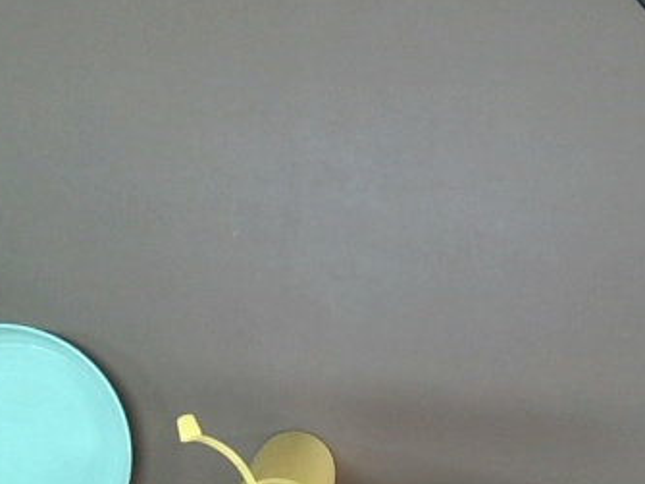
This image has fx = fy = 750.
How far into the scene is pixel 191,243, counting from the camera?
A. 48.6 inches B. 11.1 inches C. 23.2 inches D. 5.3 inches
C
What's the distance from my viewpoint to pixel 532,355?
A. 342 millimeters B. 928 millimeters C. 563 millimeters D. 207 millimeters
C
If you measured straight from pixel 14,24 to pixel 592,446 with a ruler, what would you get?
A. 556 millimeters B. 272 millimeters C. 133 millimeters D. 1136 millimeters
A
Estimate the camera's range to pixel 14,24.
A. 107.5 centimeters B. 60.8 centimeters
B
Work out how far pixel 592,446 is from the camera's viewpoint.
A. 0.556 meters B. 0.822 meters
A
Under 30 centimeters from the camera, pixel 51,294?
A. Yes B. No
B
